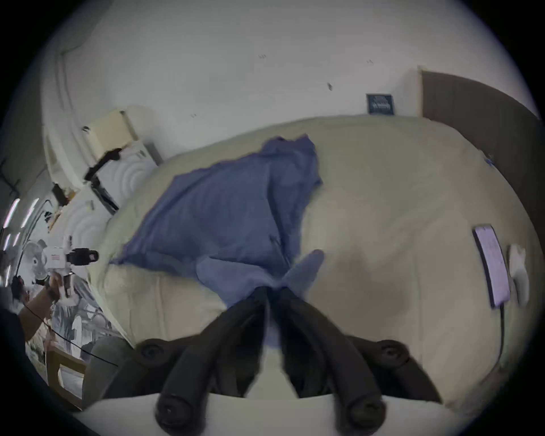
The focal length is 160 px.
depth at the spot at (x=130, y=197)	83.0 centimeters.
depth at the spot at (x=217, y=140)	110.5 centimeters.
depth at the spot at (x=410, y=193)	24.3 centimeters.
depth at the spot at (x=260, y=165)	44.0 centimeters.
